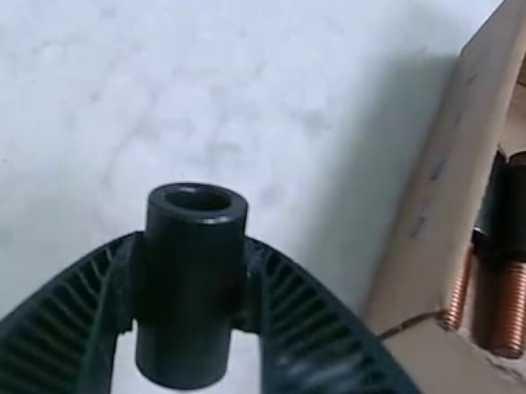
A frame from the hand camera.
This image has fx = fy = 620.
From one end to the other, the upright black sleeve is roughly 4.2 cm.
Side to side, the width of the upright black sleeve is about 2.0 cm.
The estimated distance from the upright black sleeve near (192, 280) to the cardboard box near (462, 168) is 10.4 cm.
